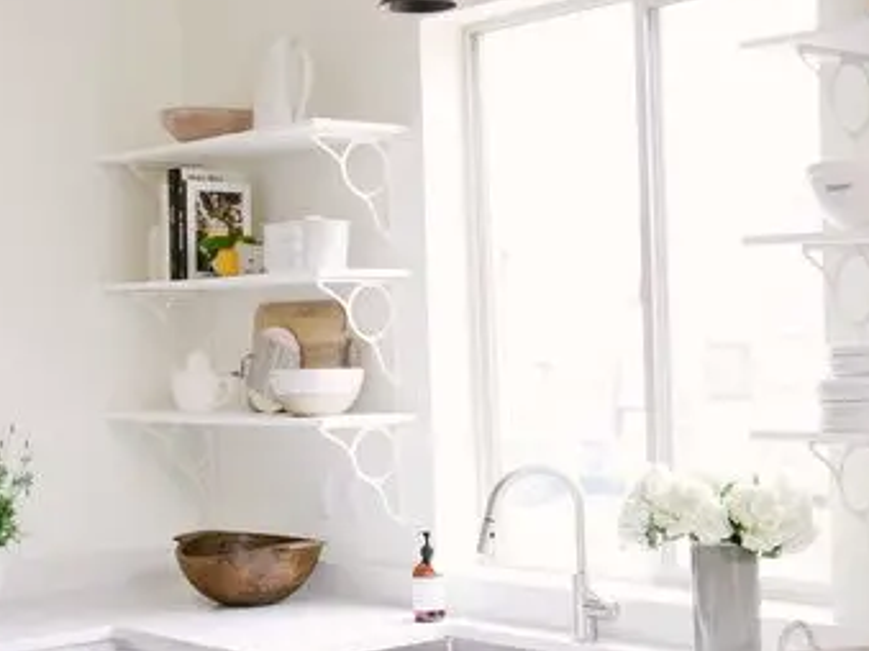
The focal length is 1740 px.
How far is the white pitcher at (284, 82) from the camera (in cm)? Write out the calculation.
Edge pixels: (292, 37), (276, 127)
True size ≈ 21.4 cm
Size in pixels = √((292 − 276)² + (127 − 37)²) = 91 px
Depth = focal length × true size / size in pixels = 1740 × 21.4 / 91 = 409.2 cm
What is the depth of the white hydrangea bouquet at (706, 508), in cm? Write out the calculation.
Edge pixels: (622, 507), (817, 525)
True size ≈ 33.7 cm
Size in pixels = √((817 − 622)² + (525 − 507)²) = 196 px
Depth = focal length × true size / size in pixels = 1740 × 33.7 / 196 = 299.2 cm
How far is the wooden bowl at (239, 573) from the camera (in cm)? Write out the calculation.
Edge pixels: (174, 553), (319, 561)
True size ≈ 34.1 cm
Size in pixels = √((319 − 174)² + (561 − 553)²) = 145 px
Depth = focal length × true size / size in pixels = 1740 × 34.1 / 145 = 409.2 cm
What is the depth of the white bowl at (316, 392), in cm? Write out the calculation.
Edge pixels: (269, 384), (364, 382)
True size ≈ 21.6 cm
Size in pixels = √((364 − 269)² + (384 − 382)²) = 95 px
Depth = focal length × true size / size in pixels = 1740 × 21.6 / 95 = 395.6 cm
